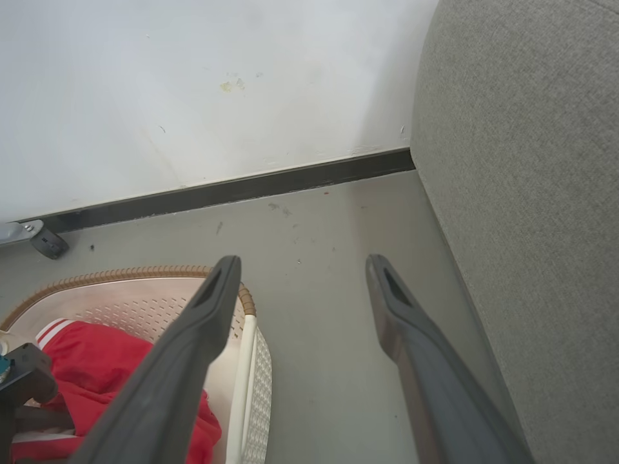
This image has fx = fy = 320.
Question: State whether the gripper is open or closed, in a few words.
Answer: The gripper is open.

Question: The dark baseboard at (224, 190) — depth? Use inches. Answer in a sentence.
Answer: From the lens, the dark baseboard at (224, 190) is about 22.5 inches away.

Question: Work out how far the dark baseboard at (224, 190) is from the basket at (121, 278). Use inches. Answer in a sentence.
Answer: The dark baseboard at (224, 190) and the basket at (121, 278) sit about 10.6 inches from each other.

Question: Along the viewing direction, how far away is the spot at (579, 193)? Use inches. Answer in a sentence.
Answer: The z-distance from the camera to the spot at (579, 193) is 5.9 inches.

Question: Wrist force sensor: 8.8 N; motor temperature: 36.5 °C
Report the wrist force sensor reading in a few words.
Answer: 8.8 N

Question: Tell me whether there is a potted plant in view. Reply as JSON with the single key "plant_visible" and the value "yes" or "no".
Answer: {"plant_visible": "no"}

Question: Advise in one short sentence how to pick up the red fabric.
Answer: Pinch a loose fold of the fabric and lift it slowly so it doesn't snag on the basket.

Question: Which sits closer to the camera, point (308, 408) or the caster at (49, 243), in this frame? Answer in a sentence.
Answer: From the camera's viewpoint, the closer of point (308, 408) and the caster at (49, 243) is point (308, 408).

